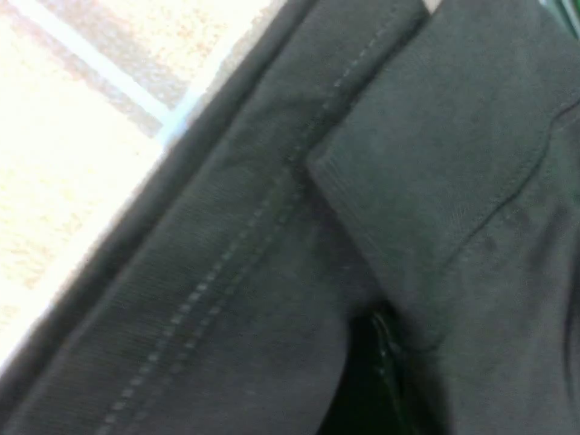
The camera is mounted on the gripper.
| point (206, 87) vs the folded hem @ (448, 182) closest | point (206, 87) |
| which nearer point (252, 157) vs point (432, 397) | point (252, 157) |
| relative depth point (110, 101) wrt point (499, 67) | -4.9 cm |
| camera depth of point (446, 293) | 14.1 cm |
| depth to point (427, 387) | 14.6 cm |
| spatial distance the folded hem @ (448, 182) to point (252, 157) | 5.6 cm |
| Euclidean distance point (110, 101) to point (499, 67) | 9.7 cm |
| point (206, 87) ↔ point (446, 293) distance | 8.2 cm |
